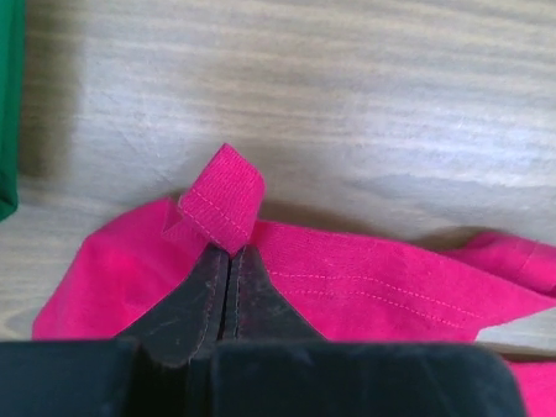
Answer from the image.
camera to the spot at (240, 61) distance pls
Use a full sentence. -> The range from the camera to the spot at (240, 61) is 7.5 inches.
Determine the distance from the spot at (466, 291) to the spot at (143, 172). Use a full sentence. -> The direct distance between the spot at (466, 291) and the spot at (143, 172) works out to 5.5 inches.
Range to the spot at (204, 127)? Use a full sentence. -> Looking through the camera, the spot at (204, 127) is about 7.6 inches away.
How much deeper does the spot at (157, 181) sit in the image than the spot at (232, 170)? Use a full sentence. -> The extra depth of the spot at (157, 181) over the spot at (232, 170) is 2.1 inches.
Depth of the spot at (466, 291) from the viewer? Use a full sentence. -> The estimated depth of the spot at (466, 291) from the camera is 7.9 inches.
